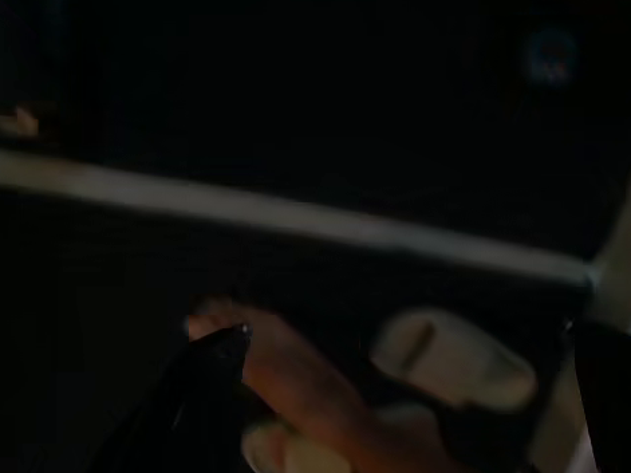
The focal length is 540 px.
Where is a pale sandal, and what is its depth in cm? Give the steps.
Location: (449, 365)
Edge pixels: (437, 402), (475, 325)
Size in pixels = sqrt((475 - 437)^2 + (402 - 325)^2) = 86 px
Physical size: about 9.9 cm
Depth = focal length * physical size / size in pixels = 540 * 9.9 / 86 = 62.2 cm
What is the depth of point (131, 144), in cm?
51.1
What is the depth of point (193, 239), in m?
0.550
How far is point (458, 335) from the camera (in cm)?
62.9
